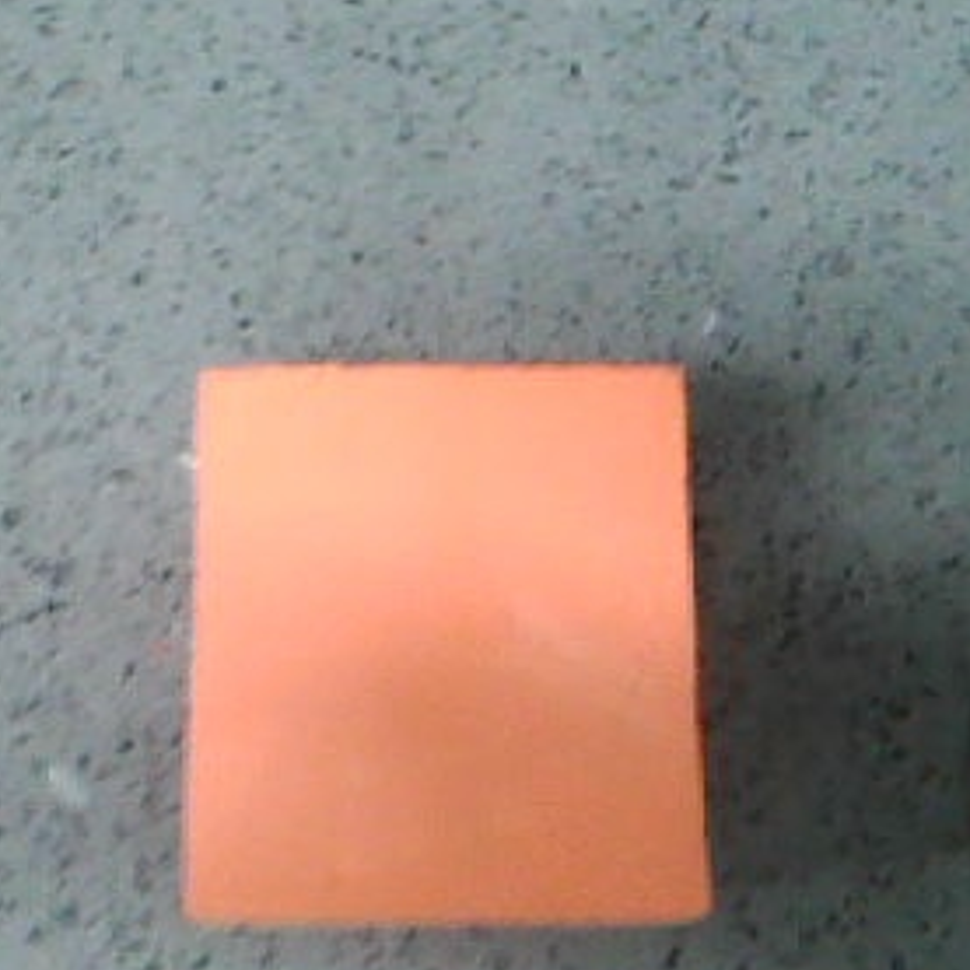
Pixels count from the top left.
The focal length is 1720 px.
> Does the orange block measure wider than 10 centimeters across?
nope
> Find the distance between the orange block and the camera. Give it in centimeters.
about 19.7 centimeters
